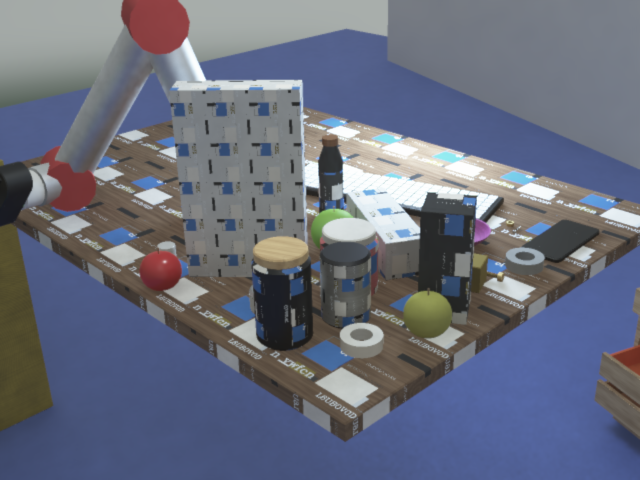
Prompt: Give me the depth of the point at (206, 180). Answer in m. Tell me briefly.
Response: 1.27 m, roughly.

Prompt: Which is nearest the camera out of the bottle located at (330, 175) and the box located at (238, 169)? Answer in a sentence.
Response: It looks like the box is nearer.

Prompt: what is distance of the jar located at (282, 293) to the camera
Answer in m. Tell me briefly.
Response: 1.10 m or so.

